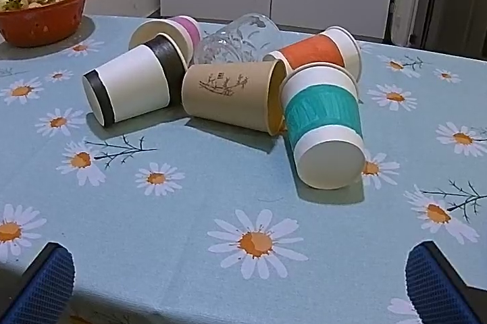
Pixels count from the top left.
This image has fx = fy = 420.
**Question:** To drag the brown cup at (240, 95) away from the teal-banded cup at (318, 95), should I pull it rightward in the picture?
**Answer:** no

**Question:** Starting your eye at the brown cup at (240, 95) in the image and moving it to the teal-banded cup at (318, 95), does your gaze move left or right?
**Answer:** right

